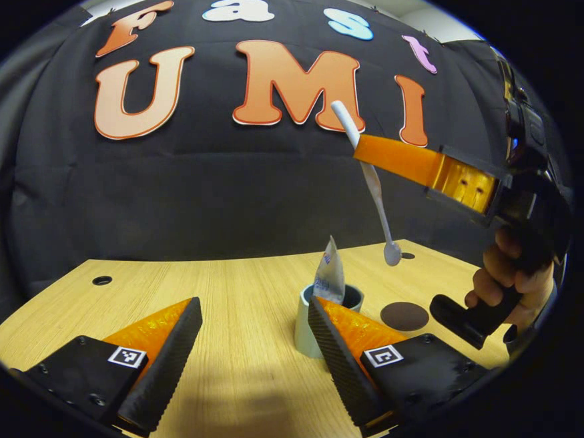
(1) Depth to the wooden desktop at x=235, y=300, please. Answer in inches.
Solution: 16.8 inches
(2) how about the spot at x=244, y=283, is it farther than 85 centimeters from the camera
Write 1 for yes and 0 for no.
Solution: 0
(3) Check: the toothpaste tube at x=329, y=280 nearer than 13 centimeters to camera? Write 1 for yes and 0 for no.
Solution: 0
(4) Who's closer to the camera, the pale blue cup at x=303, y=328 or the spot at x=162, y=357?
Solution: the spot at x=162, y=357
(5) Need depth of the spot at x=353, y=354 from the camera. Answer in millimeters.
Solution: 82 millimeters
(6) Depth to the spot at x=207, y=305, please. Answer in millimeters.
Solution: 392 millimeters
